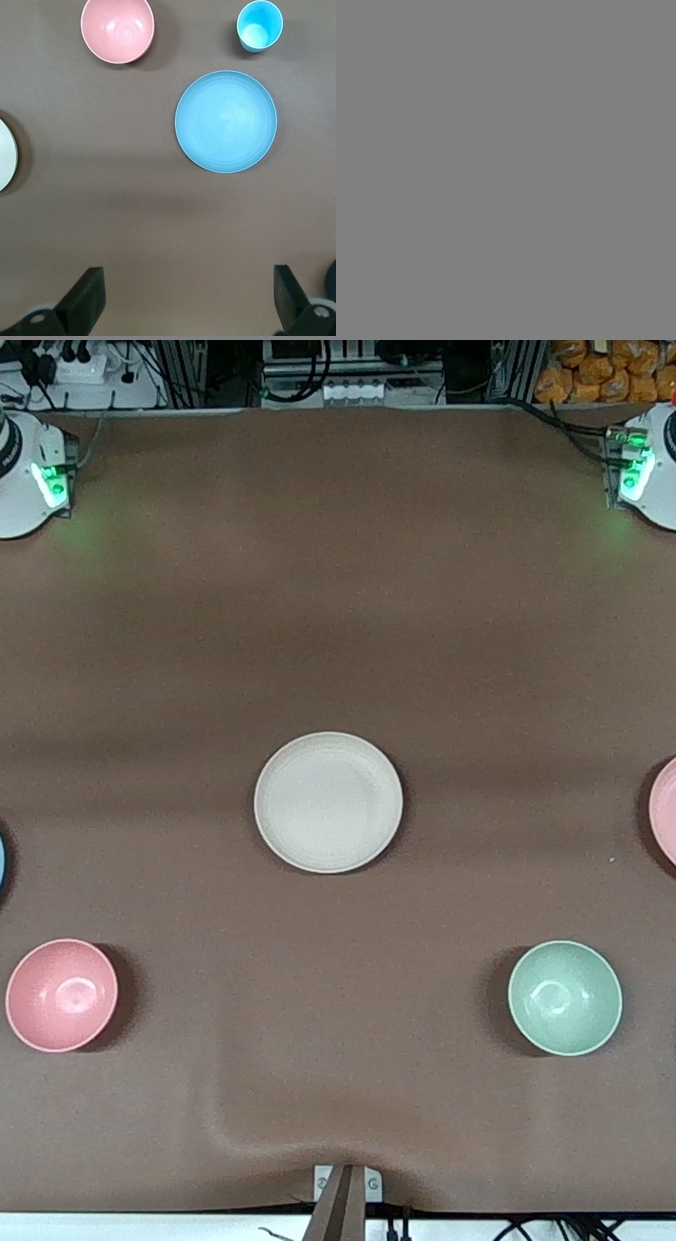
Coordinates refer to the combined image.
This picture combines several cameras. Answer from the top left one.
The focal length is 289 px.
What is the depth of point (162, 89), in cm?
58.4
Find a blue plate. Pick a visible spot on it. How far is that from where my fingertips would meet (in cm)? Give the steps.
Where the fingertips would meet: pixel (190, 269), depth: about 16.4 cm
Blue plate: pixel (225, 121), depth: about 58.5 cm
Ahead = object depth - fingertip depth = 58.5 - 16.4 = 42.1 cm
Right of the fingertips: about 4.4 cm
Down from the fingertips: about -14.7 cm
Straight-line distance = sqrt(ahead^2 + right^2 + down^2) = sqrt(42.1^2 + 4.4^2 + (-14.7)^2) = 44.8 cm
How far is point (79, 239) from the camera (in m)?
0.64
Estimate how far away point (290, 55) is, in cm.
56.0
